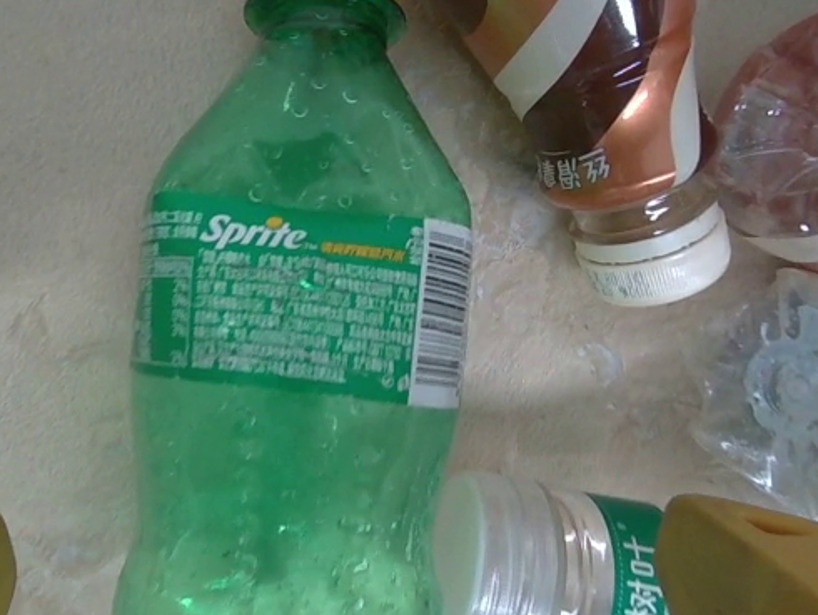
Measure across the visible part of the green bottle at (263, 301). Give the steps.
Physical size ≈ 5.5 cm
Edge pixels: (140, 292), (465, 316)
Size in pixels = √((465 - 140)² + (316 - 292)²) = 326 px
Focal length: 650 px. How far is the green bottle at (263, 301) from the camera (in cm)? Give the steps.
Distance = focal length · physical size / size in pixels = 650 · 5.5 / 326 = 11.0 cm
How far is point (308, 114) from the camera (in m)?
0.11
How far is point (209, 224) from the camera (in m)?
0.10
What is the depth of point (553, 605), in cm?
13.4
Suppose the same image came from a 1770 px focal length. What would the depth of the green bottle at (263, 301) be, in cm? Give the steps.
Distance = focal length · physical size / size in pixels = 1770 · 5.5 / 326 = 29.9 cm
